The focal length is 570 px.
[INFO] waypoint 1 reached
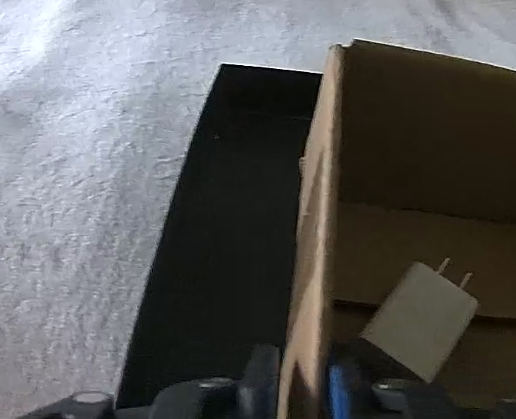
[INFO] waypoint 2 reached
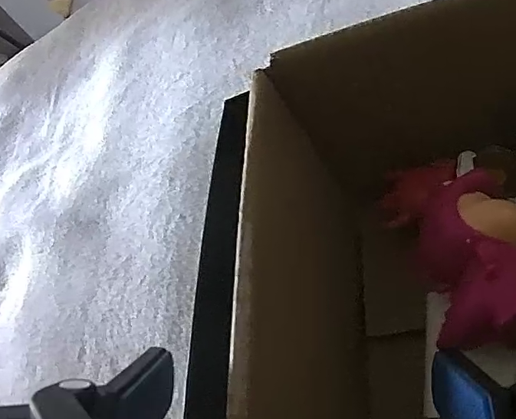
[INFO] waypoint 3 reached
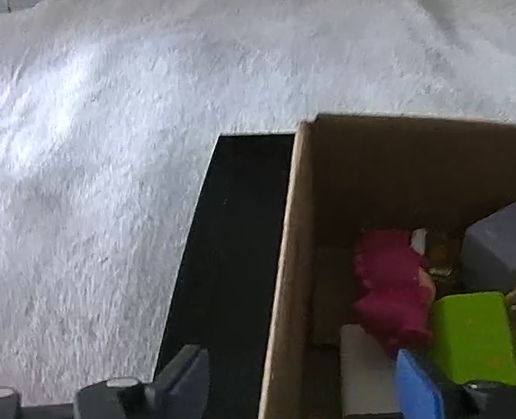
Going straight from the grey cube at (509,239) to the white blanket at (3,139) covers 416 mm.
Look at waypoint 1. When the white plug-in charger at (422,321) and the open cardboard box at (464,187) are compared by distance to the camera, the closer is the white plug-in charger.
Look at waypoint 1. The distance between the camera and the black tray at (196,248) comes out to 262 mm.
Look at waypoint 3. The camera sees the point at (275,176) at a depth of 366 mm.
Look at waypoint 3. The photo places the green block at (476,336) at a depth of 219 mm.
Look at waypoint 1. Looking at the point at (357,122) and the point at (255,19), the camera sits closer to the point at (357,122).
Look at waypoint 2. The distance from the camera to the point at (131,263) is 326 mm.
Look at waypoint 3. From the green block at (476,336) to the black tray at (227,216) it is 173 mm.
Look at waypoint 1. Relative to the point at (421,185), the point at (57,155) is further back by 44 mm.
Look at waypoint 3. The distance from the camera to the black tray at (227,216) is 345 mm.
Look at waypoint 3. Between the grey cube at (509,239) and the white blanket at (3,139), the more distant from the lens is the white blanket.
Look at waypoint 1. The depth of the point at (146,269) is 257 mm.
